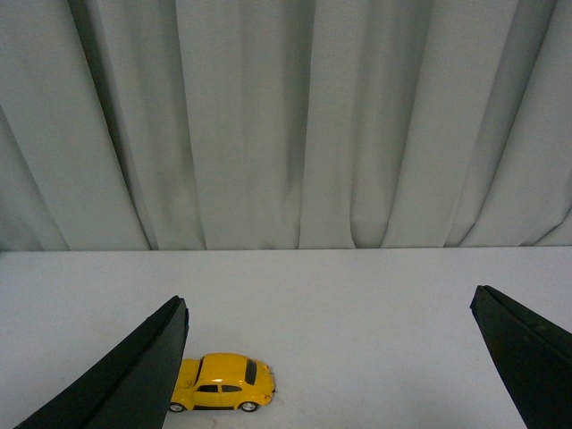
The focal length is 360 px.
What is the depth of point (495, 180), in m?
0.48
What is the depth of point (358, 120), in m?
0.43
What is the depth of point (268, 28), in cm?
37.5
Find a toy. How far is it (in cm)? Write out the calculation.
Pixel: (223, 380)
Edge pixels: (221, 353), (222, 408)
Size in pixels = sqrt((222 - 221)^2 + (408 - 353)^2) = 55 px
Actual size: about 5.0 cm
Depth = focal length * actual size / size in pixels = 360 * 5.0 / 55 = 32.7 cm
